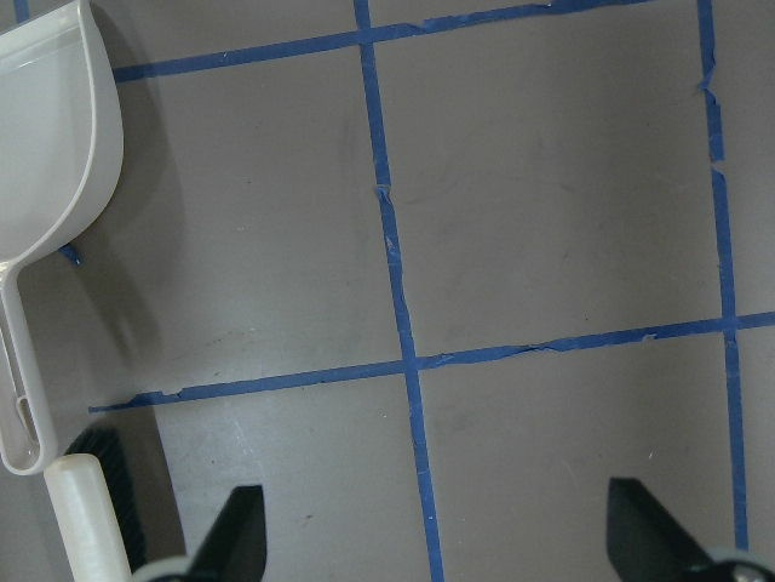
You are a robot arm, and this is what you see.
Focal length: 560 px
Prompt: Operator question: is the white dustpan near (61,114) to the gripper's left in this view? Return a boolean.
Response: true

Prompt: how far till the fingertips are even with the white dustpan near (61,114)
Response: 0.264 meters

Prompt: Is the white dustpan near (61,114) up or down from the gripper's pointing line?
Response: up

